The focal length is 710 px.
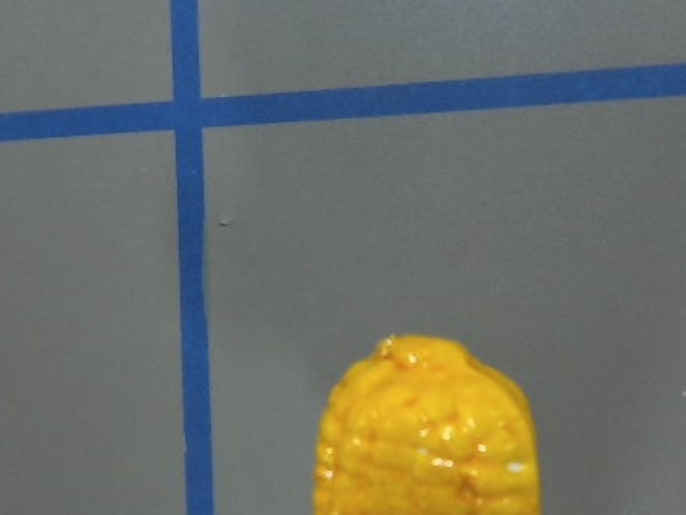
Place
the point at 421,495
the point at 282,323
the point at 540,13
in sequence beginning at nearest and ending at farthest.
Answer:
the point at 421,495, the point at 540,13, the point at 282,323

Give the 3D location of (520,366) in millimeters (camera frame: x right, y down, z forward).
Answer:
(58, 35, 233)

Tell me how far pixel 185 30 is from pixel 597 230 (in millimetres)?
155

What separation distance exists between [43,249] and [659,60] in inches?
8.63

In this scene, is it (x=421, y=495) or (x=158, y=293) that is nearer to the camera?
(x=421, y=495)

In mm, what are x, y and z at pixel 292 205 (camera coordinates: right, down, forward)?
(-17, -18, 243)

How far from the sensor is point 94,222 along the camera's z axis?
255mm

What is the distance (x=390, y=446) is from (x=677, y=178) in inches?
5.50

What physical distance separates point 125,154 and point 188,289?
5.2 centimetres

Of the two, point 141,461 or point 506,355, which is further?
point 141,461

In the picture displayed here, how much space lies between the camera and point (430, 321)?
23.7 centimetres

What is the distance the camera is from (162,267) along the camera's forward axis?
0.252 meters

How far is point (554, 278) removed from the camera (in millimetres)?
230

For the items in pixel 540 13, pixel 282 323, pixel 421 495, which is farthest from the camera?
pixel 282 323

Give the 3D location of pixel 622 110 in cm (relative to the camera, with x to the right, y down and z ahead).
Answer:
(8.9, -4.7, 22.3)

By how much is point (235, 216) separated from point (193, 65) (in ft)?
0.179

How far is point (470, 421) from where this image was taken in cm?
14.3

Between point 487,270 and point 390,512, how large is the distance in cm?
11.0

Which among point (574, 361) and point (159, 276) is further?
point (159, 276)

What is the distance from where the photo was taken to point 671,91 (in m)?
0.220

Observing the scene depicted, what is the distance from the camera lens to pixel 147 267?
25.2 centimetres

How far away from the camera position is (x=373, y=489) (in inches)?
5.59

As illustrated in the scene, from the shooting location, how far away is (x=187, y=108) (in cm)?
24.7
